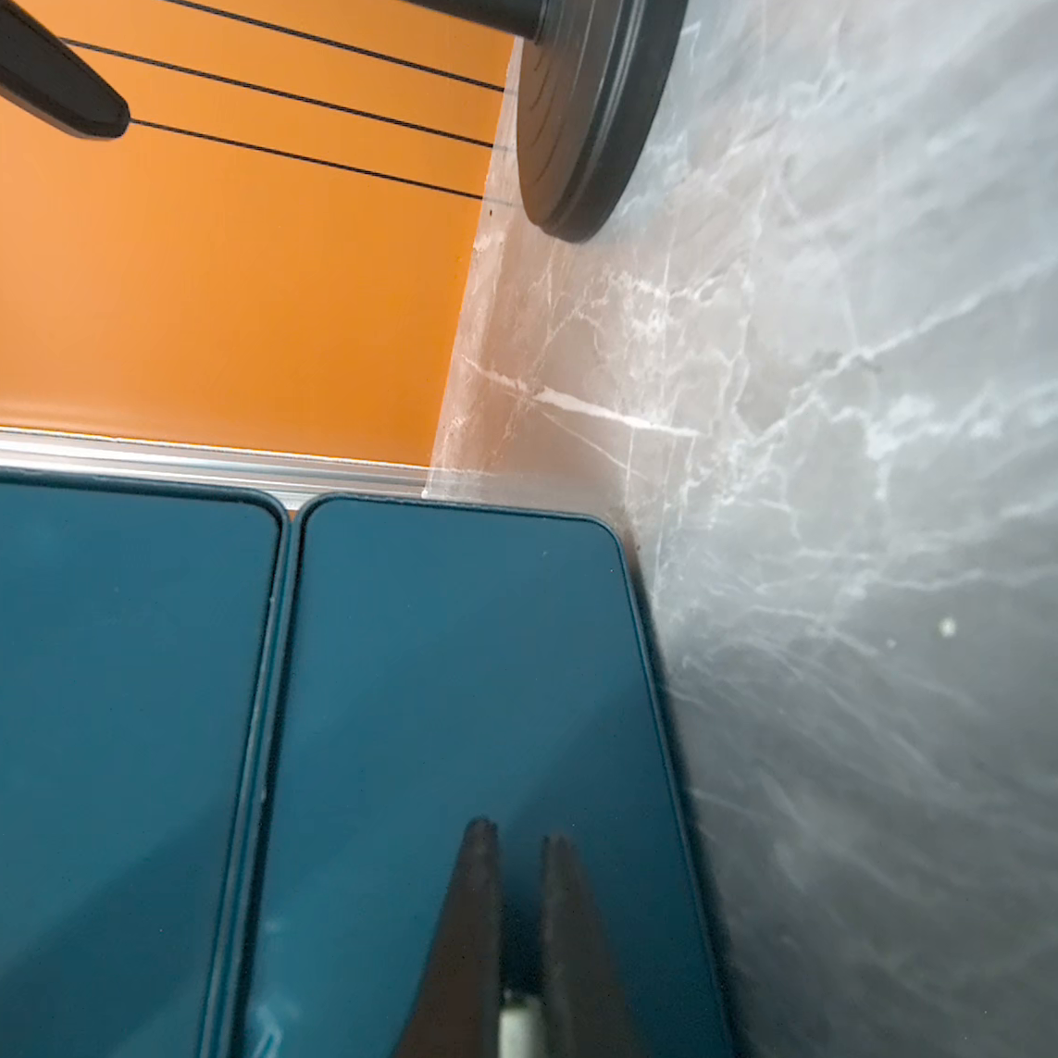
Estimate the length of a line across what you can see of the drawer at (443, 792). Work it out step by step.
Real span ≈ 7.1 cm
Edge pixels: (272, 792), (678, 792)
Apparent span = 678 - 272 = 406 px
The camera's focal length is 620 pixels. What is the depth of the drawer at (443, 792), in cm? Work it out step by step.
Distance from the camera = focal length × real span / apparent span = 620 × 7.1 / 406 = 10.8 cm
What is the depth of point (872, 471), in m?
0.082
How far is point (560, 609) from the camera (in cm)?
13.2
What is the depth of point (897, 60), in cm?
8.2
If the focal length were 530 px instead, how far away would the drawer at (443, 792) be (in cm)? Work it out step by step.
Distance from the camera = focal length × real span / apparent span = 530 × 7.1 / 406 = 9.3 cm
